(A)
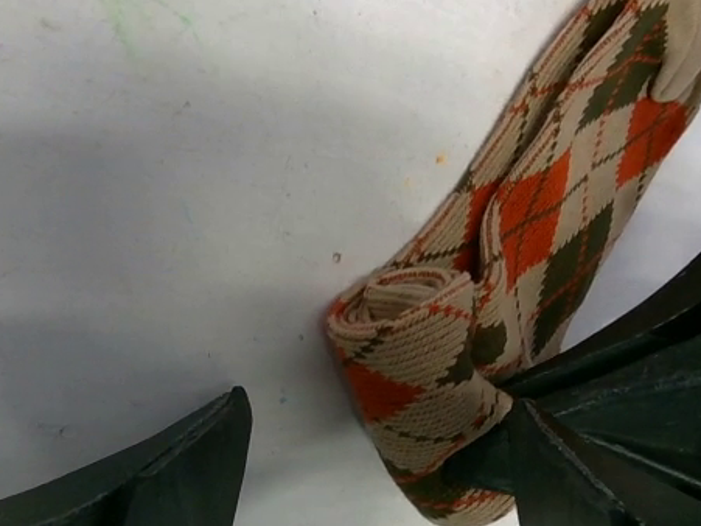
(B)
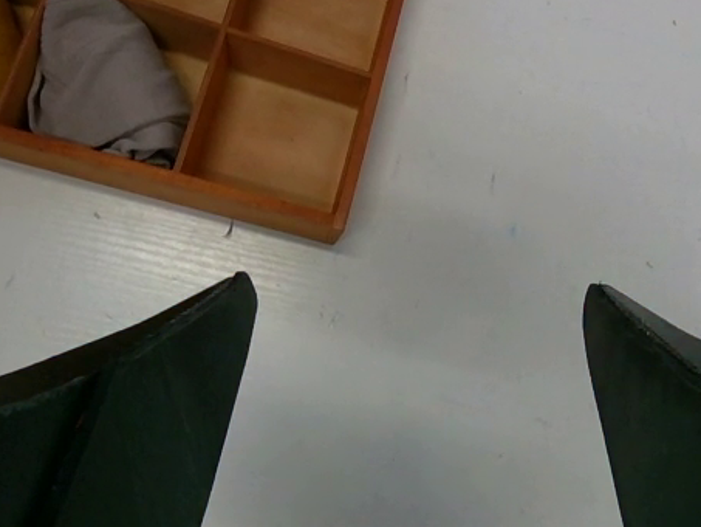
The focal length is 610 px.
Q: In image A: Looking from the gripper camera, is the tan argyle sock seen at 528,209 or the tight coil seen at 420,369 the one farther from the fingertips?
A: The tan argyle sock.
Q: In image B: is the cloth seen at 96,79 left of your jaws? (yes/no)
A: Yes.
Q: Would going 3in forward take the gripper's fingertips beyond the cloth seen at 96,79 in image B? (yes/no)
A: No.
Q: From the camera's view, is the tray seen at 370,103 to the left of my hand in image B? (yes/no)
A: Yes.
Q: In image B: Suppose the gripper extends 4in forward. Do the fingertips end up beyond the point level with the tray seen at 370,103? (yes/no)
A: No.
